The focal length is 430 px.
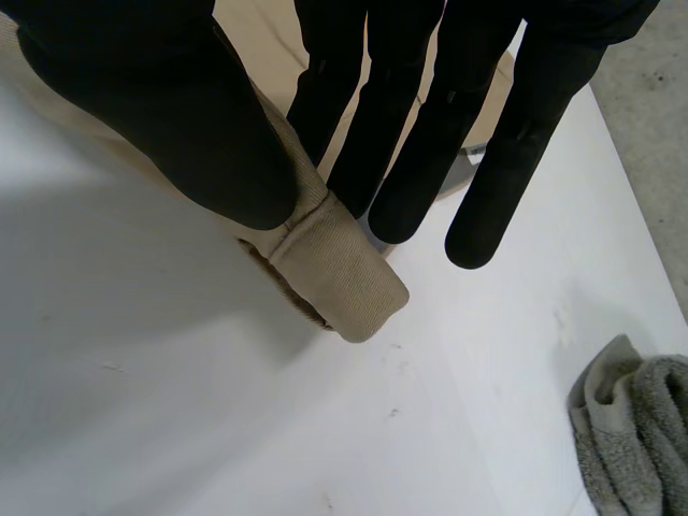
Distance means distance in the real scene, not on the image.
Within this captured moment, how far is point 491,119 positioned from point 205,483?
0.34 metres

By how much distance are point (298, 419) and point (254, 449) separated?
0.02 m

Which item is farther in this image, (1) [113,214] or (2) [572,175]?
(2) [572,175]

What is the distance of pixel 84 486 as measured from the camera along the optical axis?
5.20 inches

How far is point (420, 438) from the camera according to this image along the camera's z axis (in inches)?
8.87

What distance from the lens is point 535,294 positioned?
34.2 centimetres

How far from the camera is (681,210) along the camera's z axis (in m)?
0.59

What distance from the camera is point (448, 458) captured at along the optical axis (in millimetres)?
235

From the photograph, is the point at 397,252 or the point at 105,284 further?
the point at 397,252

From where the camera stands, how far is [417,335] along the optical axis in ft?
0.80

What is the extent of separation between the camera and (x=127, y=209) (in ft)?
0.54

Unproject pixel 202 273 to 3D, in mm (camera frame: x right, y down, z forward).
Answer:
(-57, 8, 176)

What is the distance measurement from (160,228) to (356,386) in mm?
116

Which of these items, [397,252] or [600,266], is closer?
[397,252]

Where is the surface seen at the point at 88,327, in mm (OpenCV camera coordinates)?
(-87, 25, 145)

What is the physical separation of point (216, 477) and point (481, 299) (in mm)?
205

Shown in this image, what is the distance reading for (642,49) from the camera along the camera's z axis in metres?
0.58
